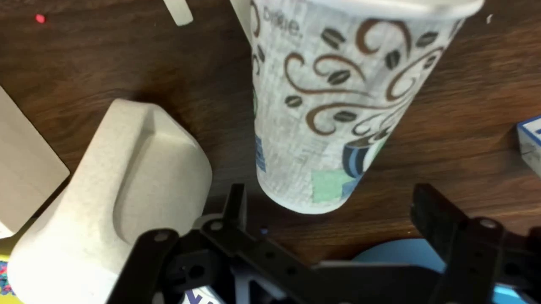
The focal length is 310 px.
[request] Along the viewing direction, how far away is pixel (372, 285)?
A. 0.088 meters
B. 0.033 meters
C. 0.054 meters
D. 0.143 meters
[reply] A
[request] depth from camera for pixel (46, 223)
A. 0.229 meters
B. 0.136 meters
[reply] B
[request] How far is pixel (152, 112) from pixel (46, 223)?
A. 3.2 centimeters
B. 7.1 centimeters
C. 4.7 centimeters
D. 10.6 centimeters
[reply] B
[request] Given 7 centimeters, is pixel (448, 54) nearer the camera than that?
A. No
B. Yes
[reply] A
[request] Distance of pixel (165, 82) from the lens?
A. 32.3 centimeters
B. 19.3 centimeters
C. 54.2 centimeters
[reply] B
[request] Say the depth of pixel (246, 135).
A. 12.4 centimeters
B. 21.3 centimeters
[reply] B
